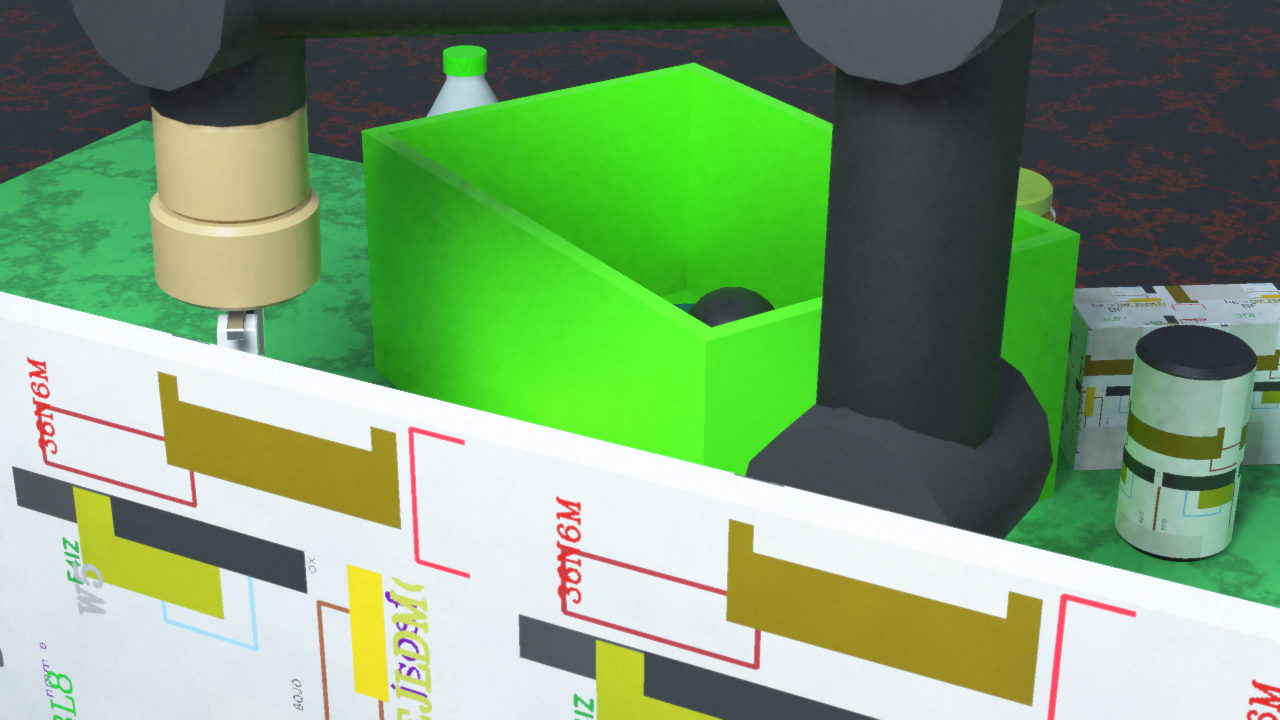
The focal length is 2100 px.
- Say the depth of the can at pixel (1184, 442). I need it in cm.
- 115.6 centimetres
- In the actual world, the spot at (758, 176) is how far from the can at pixel (1184, 442)? I need it in cm.
- 38.2 centimetres
- Is the spot at (741, 705) at a shallower depth than the spot at (605, 371)?
- yes
